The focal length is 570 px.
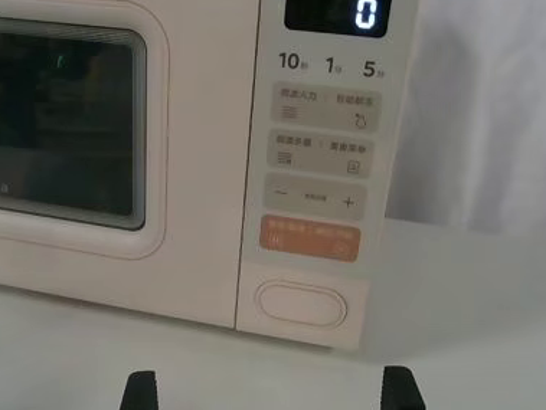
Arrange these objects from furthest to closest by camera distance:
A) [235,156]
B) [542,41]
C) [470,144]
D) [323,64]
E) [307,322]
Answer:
[470,144]
[542,41]
[307,322]
[235,156]
[323,64]

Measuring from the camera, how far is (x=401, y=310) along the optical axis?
44.0cm

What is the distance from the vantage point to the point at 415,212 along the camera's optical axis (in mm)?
682

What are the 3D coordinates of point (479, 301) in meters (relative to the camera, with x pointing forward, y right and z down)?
(0.464, 0.165, 0.077)

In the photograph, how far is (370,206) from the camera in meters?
0.324

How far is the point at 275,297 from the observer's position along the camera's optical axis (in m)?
0.356

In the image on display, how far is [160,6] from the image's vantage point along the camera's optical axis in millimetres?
301

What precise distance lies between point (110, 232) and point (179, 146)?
8.0cm

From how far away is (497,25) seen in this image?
59.0cm

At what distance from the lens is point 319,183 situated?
1.061ft

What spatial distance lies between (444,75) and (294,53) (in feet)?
1.214

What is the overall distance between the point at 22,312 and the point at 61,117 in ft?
0.466

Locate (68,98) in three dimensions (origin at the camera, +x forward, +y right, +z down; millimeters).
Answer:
(335, -123, -64)

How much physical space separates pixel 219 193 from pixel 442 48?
0.381 m

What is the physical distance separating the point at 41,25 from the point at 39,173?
0.311 feet

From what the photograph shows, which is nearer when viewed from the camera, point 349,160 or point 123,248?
point 349,160

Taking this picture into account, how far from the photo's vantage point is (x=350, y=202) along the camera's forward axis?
0.325m

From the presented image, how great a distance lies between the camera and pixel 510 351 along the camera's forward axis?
1.332 ft

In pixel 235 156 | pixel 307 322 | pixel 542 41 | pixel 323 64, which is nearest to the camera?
pixel 323 64

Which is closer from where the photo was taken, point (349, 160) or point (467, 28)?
point (349, 160)

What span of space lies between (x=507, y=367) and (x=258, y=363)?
0.168m

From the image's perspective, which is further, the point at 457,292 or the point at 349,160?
the point at 457,292

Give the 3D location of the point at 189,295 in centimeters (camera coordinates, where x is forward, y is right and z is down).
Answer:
(36.7, -5.4, 5.9)
